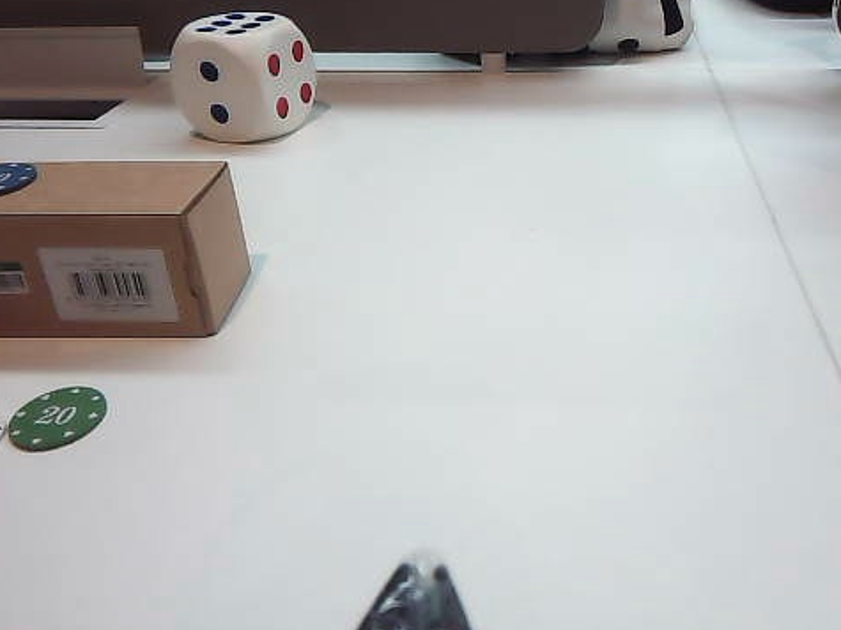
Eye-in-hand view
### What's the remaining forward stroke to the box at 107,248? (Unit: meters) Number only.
0.256

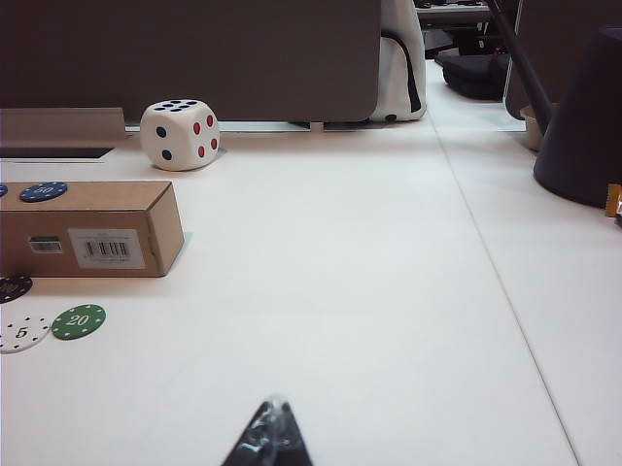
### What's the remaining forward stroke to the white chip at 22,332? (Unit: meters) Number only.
0.180

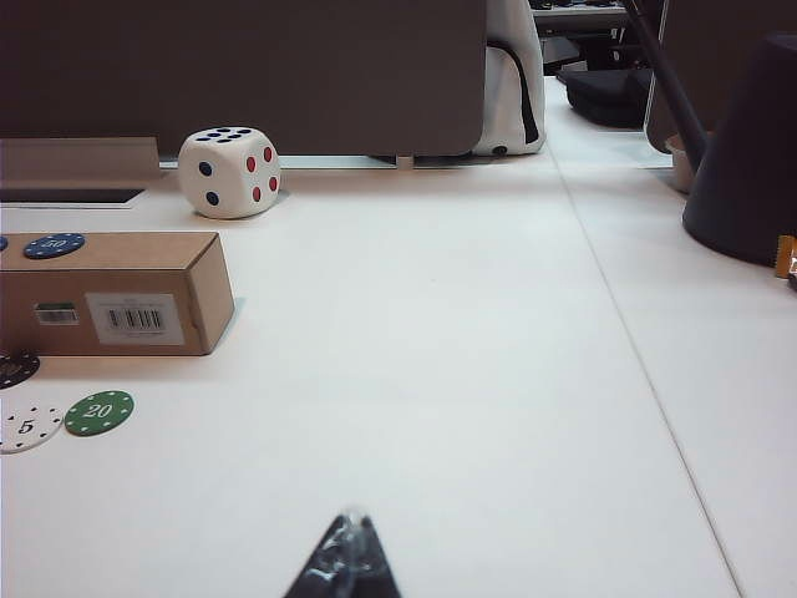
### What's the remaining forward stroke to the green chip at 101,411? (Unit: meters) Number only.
0.193

